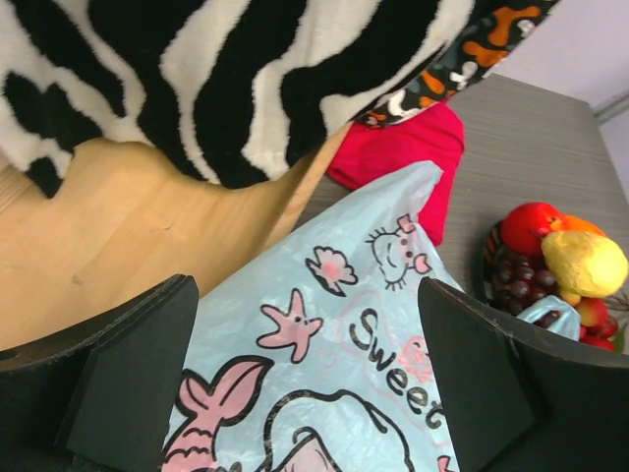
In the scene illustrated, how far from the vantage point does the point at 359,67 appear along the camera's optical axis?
0.308 metres

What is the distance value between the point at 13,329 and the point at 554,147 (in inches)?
33.01

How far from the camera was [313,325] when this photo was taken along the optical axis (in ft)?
1.015

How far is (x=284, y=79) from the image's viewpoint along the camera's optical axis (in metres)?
0.306

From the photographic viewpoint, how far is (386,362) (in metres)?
0.340

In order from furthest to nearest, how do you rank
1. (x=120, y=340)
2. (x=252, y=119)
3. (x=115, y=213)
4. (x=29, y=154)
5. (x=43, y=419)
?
(x=115, y=213), (x=252, y=119), (x=29, y=154), (x=120, y=340), (x=43, y=419)

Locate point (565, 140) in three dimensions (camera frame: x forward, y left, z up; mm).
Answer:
(743, -487, 191)

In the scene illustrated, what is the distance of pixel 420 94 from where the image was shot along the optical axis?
477 millimetres

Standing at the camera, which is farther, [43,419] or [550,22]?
[550,22]

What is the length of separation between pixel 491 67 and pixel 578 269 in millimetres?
251

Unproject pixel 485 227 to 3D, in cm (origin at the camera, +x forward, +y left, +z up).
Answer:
(56.6, -24.9, 1.5)

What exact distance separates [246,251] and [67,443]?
0.333 m

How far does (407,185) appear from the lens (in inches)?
16.26

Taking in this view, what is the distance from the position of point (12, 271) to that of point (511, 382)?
37.5cm

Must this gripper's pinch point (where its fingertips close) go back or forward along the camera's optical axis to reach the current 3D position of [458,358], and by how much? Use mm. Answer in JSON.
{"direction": "back", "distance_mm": 40}

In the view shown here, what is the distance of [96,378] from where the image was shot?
0.080 m

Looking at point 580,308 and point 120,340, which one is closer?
point 120,340

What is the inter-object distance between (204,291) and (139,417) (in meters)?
0.279

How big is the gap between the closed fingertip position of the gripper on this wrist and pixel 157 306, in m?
0.056

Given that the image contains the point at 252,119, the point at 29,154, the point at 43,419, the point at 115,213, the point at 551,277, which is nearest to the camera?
the point at 43,419

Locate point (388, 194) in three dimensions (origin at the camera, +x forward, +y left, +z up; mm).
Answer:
(396, -75, 45)

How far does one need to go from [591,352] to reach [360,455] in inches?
10.07

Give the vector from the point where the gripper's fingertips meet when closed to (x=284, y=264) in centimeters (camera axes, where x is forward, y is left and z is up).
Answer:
(17.5, 2.3, -0.3)

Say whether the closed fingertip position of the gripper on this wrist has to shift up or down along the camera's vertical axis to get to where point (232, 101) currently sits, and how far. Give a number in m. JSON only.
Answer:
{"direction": "up", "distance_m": 0.126}

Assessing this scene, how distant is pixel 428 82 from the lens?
1.538 feet

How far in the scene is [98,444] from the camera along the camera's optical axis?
3.18 inches

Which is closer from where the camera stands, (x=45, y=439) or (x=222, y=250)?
(x=45, y=439)
